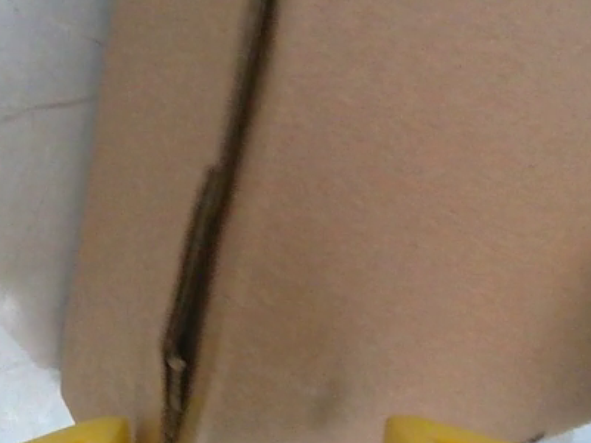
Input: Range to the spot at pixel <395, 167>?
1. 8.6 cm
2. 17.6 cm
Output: 1
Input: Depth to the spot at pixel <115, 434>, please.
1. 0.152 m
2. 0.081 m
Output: 2
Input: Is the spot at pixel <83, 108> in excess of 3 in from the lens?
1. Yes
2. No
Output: 1
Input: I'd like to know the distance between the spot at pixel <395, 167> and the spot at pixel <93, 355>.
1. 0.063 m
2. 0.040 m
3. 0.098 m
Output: 1
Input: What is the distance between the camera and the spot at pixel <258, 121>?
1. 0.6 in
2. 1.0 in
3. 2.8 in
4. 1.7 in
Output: 3
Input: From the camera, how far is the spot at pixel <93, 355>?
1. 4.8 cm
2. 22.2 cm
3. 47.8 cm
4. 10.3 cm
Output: 4
